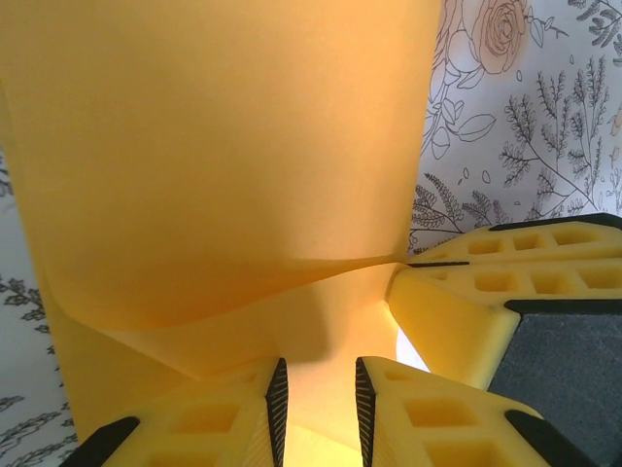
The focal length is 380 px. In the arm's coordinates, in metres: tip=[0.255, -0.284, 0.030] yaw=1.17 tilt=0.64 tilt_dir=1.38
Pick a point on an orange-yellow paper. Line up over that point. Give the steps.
Orange-yellow paper: pixel (212, 155)
Where the gripper would land: (288, 344)
Offset right in the image ≈ -0.016 m
Offset up in the image ≈ 0.053 m
Image right, in the arm's axes = (cos(yaw), sin(yaw)) = (cos(1.17), sin(1.17)) = (0.390, 0.921)
Image up, in the arm's axes = (-sin(yaw), cos(yaw)) = (-0.921, 0.390)
Move = offset right × image right + offset up × image up = -0.016 × (0.390, 0.921) + 0.053 × (-0.921, 0.390) = (-0.055, 0.006) m
New position = tip + move = (0.255, -0.284) + (-0.055, 0.006) = (0.200, -0.278) m
Length of the move = √((-0.055)² + 0.006²) = 0.055 m
Lined up before moving (within 0.02 m)? 0.055 ≥ 0.02, so no
